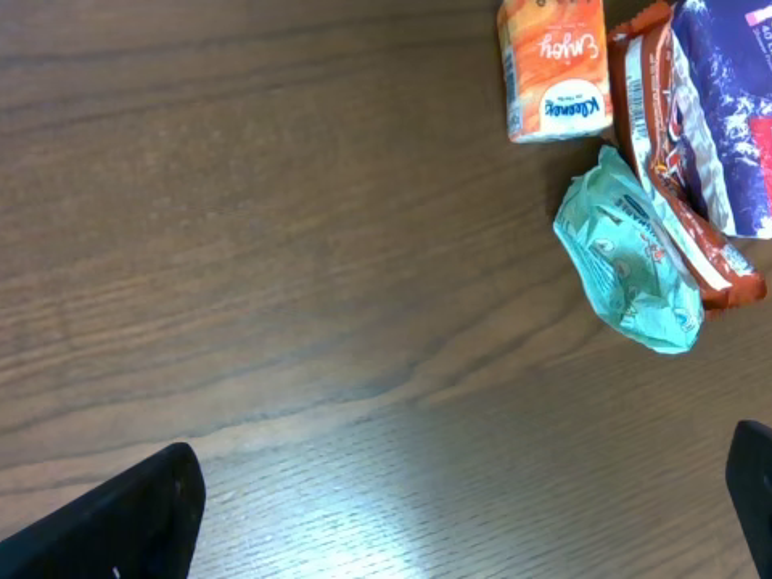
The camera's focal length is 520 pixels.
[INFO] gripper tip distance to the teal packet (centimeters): 21.5
